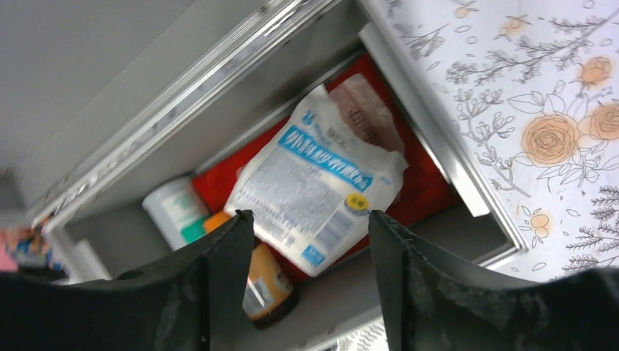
Query: how far in front of the tool tip is the white packet at (319, 177), along the approach
A rough figure will do. Write numbers in words.
Result: six centimetres
Query: pointing line of jaws within 2.7 centimetres of the white packet at (319, 177)
Result: no
